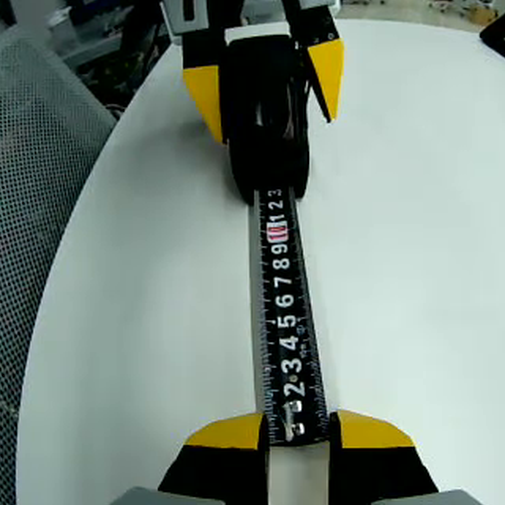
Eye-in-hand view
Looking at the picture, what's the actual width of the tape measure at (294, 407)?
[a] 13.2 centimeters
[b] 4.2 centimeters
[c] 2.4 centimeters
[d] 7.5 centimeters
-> [c] 2.4 centimeters
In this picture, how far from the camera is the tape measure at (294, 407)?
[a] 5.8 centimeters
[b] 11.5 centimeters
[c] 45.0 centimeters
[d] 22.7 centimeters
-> [b] 11.5 centimeters
